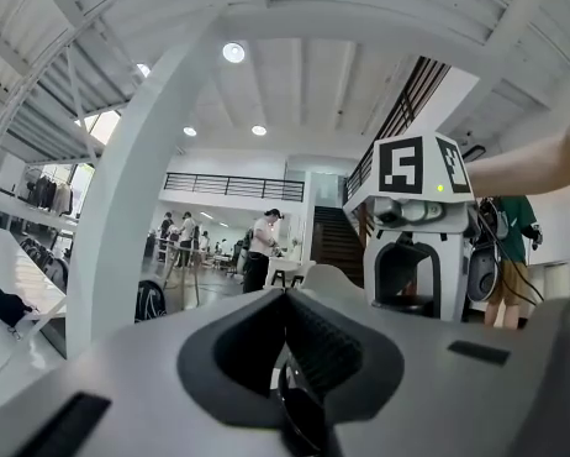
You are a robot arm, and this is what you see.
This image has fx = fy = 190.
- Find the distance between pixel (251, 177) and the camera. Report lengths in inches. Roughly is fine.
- Looking through the camera, pixel (251, 177) is about 244 inches away.
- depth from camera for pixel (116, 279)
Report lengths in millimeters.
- From the lens, pixel (116, 279) is about 598 millimeters away.
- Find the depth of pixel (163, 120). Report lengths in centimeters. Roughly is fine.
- The range from the camera to pixel (163, 120) is 69 centimeters.
